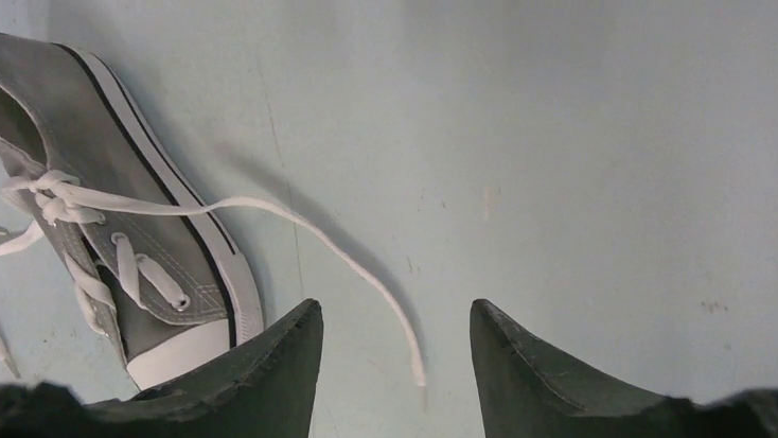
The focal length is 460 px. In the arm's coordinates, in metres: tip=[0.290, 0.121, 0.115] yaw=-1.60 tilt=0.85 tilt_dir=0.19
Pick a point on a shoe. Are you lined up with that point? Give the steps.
Shoe: at (125, 220)
Going straight down, the gripper lands at: (445, 274)
Offset right in the image ≈ -0.163 m
Offset up in the image ≈ 0.032 m
Image right, in the arm's axes = (cos(yaw), sin(yaw)) = (cos(-1.60), sin(-1.60)) = (-0.029, -1.000)
Image up, in the arm's axes = (-sin(yaw), cos(yaw)) = (1.000, -0.029)
Move = offset right × image right + offset up × image up = -0.163 × (-0.029, -1.000) + 0.032 × (1.000, -0.029) = (0.037, 0.162) m
Goal = tip + move = (0.290, 0.121) + (0.037, 0.162) = (0.327, 0.283) m
Length of the move = √(0.037² + 0.162²) = 0.166 m
Lined up (within 0.02 m)? 0.166 ≥ 0.02, so no
